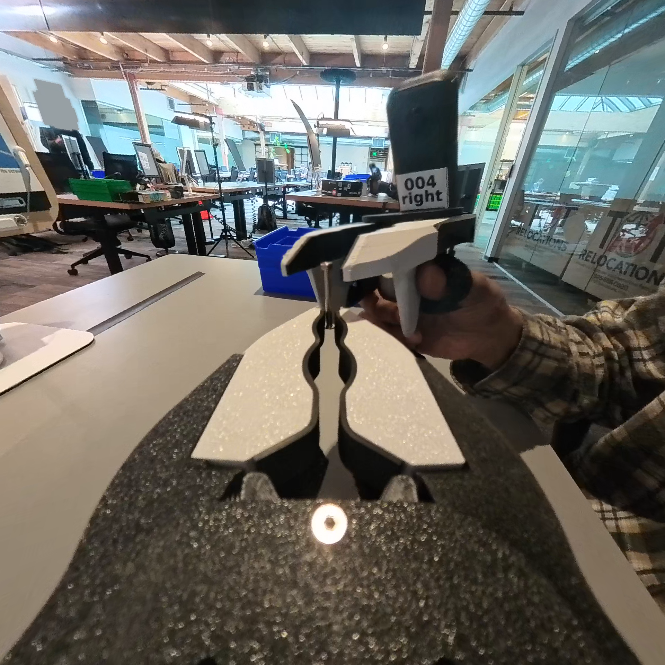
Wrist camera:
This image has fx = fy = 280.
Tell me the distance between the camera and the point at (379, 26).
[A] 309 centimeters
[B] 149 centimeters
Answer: A
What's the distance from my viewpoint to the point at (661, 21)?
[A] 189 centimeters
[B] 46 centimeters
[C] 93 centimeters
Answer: A
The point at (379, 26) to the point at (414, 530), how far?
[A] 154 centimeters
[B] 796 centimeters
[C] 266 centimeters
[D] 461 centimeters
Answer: D
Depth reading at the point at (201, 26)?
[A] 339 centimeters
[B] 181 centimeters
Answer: A
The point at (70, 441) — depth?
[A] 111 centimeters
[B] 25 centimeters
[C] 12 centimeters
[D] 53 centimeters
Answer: B
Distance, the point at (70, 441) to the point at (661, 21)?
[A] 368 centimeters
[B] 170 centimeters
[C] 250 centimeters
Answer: A
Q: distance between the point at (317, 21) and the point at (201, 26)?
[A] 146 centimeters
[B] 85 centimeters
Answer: A
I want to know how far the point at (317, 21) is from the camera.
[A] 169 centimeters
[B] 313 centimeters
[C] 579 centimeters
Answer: B
